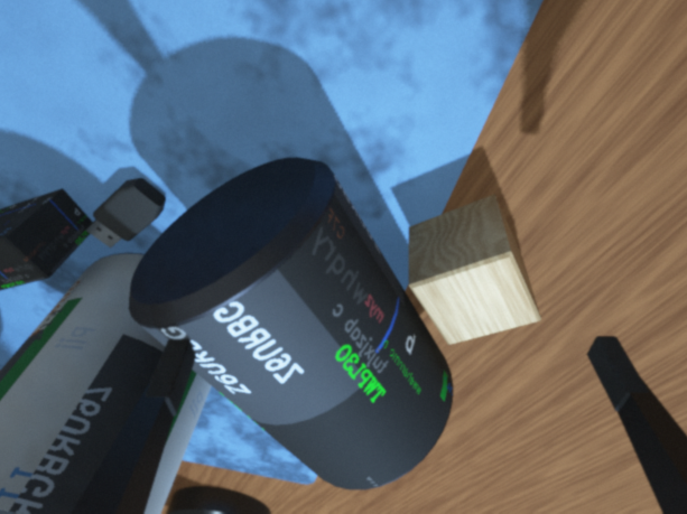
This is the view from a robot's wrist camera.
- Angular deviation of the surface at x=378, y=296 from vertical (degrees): 16°
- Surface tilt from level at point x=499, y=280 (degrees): 0°
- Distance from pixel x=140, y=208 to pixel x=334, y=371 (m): 0.102 metres
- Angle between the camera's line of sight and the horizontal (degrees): 48°
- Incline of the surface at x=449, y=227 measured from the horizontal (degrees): 90°
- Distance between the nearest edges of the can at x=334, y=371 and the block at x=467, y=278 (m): 0.004 metres
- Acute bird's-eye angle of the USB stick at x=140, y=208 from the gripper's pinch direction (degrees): 39°
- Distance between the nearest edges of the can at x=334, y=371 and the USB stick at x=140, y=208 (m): 0.016 metres
